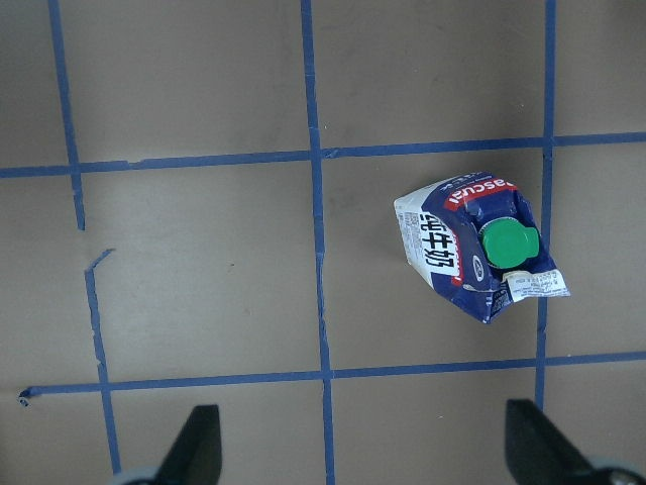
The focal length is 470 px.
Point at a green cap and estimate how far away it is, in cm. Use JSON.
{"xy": [510, 243], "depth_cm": 29.7}
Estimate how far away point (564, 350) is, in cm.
51.3
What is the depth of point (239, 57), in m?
0.456
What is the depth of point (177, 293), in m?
0.496
